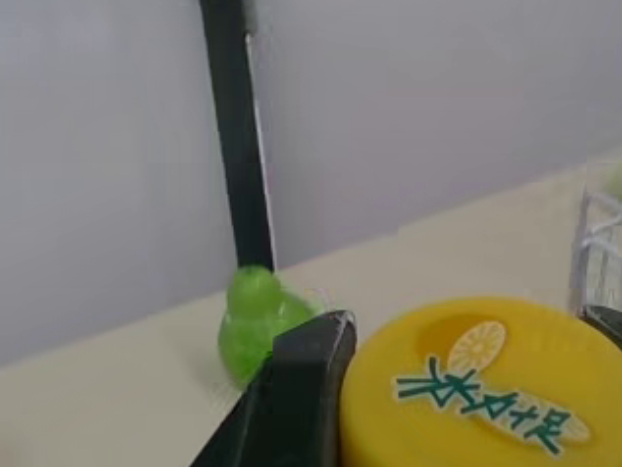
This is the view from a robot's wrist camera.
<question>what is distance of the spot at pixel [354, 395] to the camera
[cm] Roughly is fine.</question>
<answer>8 cm</answer>
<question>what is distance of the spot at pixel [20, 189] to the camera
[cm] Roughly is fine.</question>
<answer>68 cm</answer>
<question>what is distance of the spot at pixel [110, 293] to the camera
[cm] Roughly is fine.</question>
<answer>76 cm</answer>
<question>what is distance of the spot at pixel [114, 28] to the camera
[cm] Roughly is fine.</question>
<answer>67 cm</answer>
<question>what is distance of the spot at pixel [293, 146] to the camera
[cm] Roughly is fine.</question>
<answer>79 cm</answer>
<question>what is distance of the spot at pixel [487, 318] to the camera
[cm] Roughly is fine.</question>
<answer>9 cm</answer>
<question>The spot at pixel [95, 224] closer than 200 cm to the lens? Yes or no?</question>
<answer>yes</answer>
